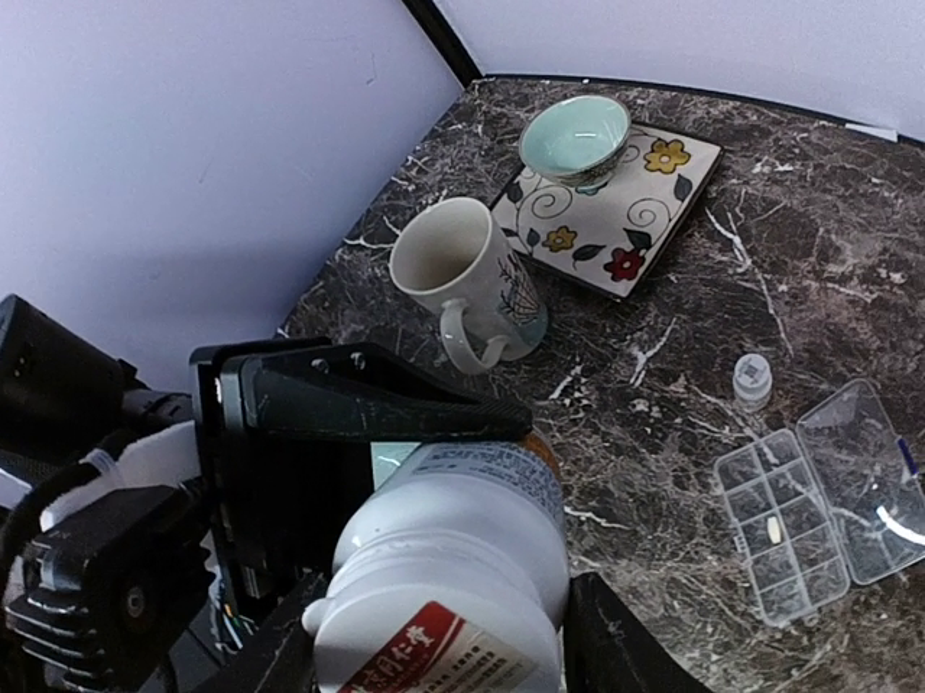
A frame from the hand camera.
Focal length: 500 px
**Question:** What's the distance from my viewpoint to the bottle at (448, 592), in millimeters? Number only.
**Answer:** 63

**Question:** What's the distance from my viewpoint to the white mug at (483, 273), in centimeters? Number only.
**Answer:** 35.2

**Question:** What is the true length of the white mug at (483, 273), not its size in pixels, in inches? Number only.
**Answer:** 6.0

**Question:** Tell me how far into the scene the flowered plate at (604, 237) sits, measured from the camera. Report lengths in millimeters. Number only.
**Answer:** 456

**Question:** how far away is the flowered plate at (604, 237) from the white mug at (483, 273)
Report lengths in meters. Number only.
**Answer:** 0.172

